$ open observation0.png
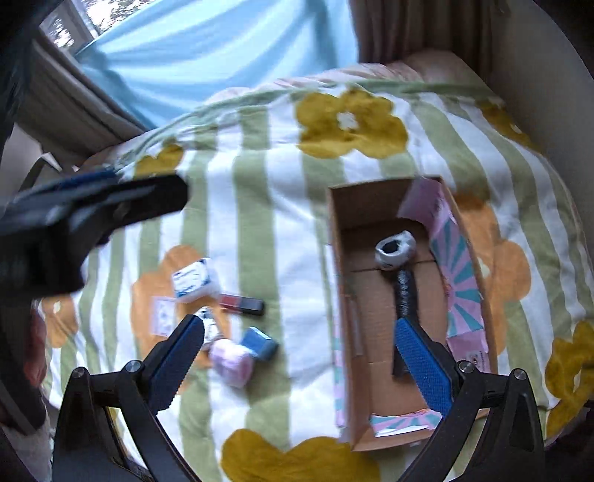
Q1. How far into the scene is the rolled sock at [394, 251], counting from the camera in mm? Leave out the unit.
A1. 311

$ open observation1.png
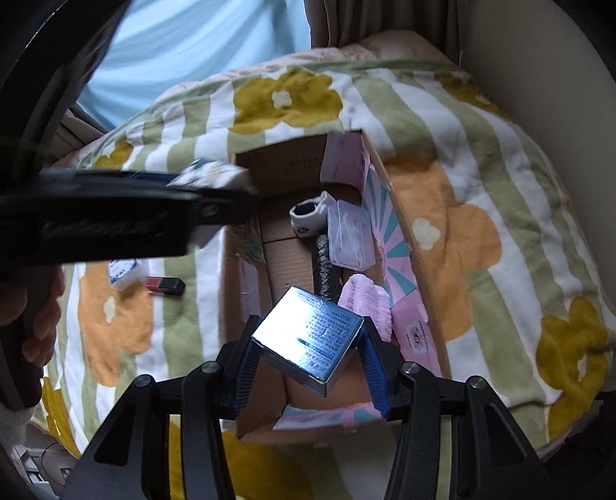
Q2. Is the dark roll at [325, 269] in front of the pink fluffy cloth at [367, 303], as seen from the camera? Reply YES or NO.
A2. NO

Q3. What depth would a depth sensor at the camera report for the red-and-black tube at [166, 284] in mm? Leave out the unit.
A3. 314

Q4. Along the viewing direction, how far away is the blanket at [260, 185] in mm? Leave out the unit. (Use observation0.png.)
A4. 420

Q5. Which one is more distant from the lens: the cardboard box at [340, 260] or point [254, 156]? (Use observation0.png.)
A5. point [254, 156]

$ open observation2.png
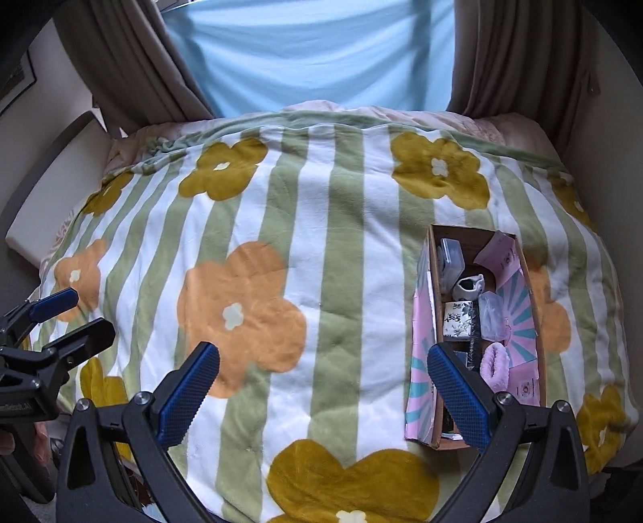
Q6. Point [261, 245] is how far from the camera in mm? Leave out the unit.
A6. 477

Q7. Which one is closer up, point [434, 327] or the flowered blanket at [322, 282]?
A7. point [434, 327]

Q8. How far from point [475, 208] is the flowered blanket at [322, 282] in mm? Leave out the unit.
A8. 354

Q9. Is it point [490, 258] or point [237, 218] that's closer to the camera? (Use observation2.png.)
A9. point [490, 258]

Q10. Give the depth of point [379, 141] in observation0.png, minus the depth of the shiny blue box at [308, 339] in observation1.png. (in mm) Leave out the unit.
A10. 306

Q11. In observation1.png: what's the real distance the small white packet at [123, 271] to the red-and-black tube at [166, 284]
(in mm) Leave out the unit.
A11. 109

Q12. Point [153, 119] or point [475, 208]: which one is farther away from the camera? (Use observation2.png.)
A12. point [153, 119]

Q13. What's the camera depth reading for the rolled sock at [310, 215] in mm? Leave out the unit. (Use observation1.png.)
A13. 286

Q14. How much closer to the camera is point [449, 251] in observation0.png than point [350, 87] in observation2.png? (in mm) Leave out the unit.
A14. 544

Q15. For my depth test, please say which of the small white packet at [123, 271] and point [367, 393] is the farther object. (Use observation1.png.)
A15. small white packet at [123, 271]

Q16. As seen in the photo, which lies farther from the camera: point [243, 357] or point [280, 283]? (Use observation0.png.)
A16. point [280, 283]

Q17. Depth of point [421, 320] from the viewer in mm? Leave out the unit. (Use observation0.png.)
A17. 284

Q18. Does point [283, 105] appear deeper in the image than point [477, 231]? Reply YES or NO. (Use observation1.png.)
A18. YES

